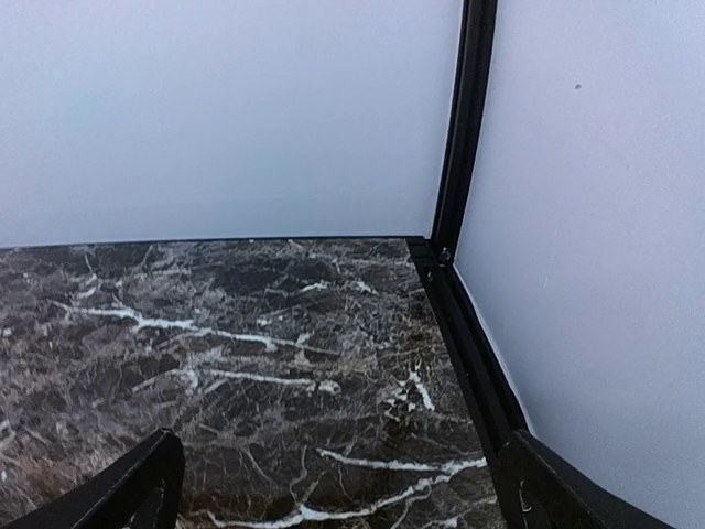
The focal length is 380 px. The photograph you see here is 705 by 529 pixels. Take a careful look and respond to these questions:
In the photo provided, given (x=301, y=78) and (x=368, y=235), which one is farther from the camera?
(x=368, y=235)

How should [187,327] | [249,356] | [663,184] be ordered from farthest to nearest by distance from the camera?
1. [187,327]
2. [249,356]
3. [663,184]

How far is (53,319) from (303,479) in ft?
1.001

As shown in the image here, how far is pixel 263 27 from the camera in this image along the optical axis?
341 millimetres

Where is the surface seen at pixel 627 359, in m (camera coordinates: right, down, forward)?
(0.178, 0.059, 0.184)

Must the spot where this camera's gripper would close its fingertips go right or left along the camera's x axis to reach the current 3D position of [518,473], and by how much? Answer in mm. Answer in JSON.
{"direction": "right", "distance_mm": 46}

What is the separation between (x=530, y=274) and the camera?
0.308m

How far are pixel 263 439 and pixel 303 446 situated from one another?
0.028 meters

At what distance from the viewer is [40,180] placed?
1.306 feet

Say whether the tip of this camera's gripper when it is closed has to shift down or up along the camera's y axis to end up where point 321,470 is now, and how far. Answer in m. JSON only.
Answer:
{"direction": "down", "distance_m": 0.082}

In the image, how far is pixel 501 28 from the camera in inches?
12.63

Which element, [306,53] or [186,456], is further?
[306,53]

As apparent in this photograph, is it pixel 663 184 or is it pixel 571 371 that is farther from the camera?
pixel 571 371

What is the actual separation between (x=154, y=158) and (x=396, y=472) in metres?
0.418

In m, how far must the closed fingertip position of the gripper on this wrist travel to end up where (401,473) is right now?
0.159

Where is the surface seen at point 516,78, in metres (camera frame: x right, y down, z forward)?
(0.170, -0.182, 0.312)

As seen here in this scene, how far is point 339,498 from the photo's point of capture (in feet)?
0.678

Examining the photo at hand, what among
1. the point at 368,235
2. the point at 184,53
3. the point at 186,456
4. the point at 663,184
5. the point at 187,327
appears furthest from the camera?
the point at 368,235

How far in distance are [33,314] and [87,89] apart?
0.879 feet

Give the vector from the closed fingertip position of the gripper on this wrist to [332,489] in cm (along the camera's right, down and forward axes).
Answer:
(-0.7, 9.1, 11.8)

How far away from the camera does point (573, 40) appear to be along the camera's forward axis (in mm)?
219

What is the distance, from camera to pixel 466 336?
13.86 inches

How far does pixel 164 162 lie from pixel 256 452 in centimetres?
34.8

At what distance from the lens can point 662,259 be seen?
0.529 ft

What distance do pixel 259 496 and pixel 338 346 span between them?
144 mm

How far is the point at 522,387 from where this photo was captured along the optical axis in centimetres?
30.3

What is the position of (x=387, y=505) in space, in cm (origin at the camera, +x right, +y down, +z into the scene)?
(2.8, 15.0, 20.3)
